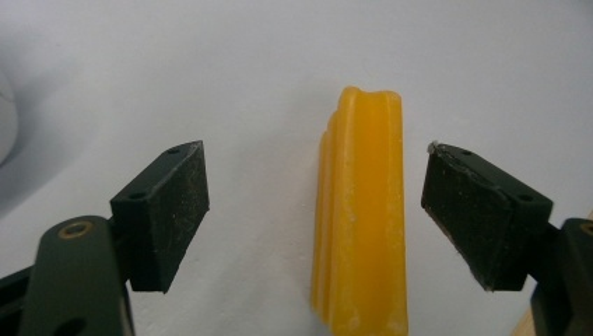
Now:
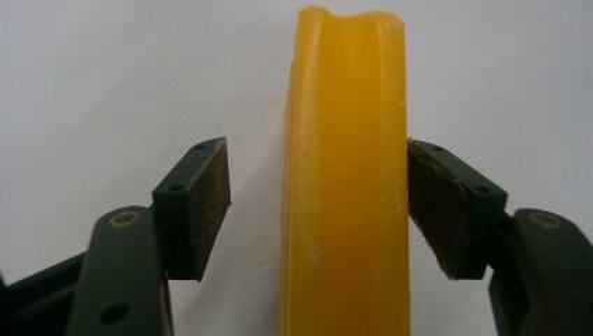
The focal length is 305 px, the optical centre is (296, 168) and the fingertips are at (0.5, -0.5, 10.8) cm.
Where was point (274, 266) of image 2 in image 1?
[308, 257]
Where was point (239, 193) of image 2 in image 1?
[284, 203]
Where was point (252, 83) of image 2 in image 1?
[297, 127]
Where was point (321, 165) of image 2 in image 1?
[354, 172]
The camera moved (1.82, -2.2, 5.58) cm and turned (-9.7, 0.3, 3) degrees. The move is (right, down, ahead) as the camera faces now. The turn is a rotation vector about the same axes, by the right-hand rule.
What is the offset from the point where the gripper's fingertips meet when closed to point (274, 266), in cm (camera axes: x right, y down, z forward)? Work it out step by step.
In image 1: (308, 257)
Lens distortion: small
Without the rotation = (308, 257) rotated by (9.7, -0.3, -3) degrees = (309, 202)
Disparity in y = 202 - 266 = -64 px
Pixels from centre = 202 - 168 = 34 px
Depth = (focal length * move down - pixels from centre * move ahead) / disparity = (305 * (-2.2) - 34 * 5.58) / (-64) = (-671 - 189.72) / (-64) = -860.72 / (-64) = 13.4 cm
Right of the camera = (x - centre x) * depth / focal length = (274 - 296) * 13.4 / 305 = -1.0 cm
Down from the camera = (y - centre y) * depth / focal length = (266 - 168) * 13.4 / 305 = 4.3 cm
From the fingertips = (right, down, depth) - fingertips = (-1.0, 4.3, 13.4) - (0.5, -0.5, 10.8) = (-1.5, 4.8, 2.6) cm
Is that point where the fingertips would close? no
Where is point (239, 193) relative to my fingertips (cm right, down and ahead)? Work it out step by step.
In image 1: (284, 203)
Lens distortion: small
Without the rotation = (284, 203) rotated by (9.7, -0.3, -3) degrees = (283, 152)
Disparity in x = 283 - 239 = 44 px
Pixels from centre = 283 - 296 = -13 px
Depth = (focal length * move right - pixels from centre * move ahead) / disparity = (305 * 1.82 - (-13) * 5.58) / 44 = (555.1 - (-72.54)) / 44 = 627.64 / 44 = 14.3 cm
Right of the camera = (x - centre x) * depth / focal length = (239 - 296) * 14.3 / 305 = -2.7 cm
Down from the camera = (y - centre y) * depth / focal length = (193 - 168) * 14.3 / 305 = 1.2 cm
From the fingertips = (right, down, depth) - fingertips = (-2.7, 1.2, 14.3) - (0.5, -0.5, 10.8) = (-3.2, 1.7, 3.5) cm
Is that point where the fingertips would close? no
